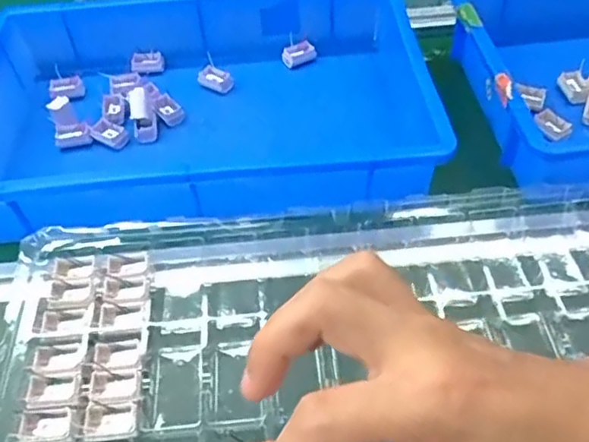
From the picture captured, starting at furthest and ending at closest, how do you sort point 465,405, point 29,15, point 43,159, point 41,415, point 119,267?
point 29,15
point 43,159
point 119,267
point 41,415
point 465,405

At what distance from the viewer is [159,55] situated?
0.695m

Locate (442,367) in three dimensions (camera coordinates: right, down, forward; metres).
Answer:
(0.051, 0.050, 0.209)

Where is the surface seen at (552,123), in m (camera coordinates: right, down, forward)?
(0.255, -0.096, 0.599)

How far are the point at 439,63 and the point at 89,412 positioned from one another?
22.74 inches

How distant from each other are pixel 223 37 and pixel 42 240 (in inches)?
12.60

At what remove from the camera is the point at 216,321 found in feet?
1.471

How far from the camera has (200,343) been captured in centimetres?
44.6

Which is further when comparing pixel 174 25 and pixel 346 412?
pixel 174 25

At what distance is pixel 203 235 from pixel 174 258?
0.100 feet

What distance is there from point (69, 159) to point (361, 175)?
0.304m

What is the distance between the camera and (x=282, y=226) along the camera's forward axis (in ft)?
1.651

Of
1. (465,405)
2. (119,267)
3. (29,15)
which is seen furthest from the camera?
(29,15)

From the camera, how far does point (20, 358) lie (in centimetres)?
42.8

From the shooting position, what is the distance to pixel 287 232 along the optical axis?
50.3 cm

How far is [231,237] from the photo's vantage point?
1.660 ft

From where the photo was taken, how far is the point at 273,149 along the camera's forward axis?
640 millimetres

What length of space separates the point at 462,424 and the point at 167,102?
1.719 feet

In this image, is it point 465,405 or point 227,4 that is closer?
point 465,405

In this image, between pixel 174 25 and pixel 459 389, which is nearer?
pixel 459 389

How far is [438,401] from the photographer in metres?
0.199

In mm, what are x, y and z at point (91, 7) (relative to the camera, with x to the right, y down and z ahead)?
(-224, -235, 669)

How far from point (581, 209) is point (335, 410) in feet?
1.246
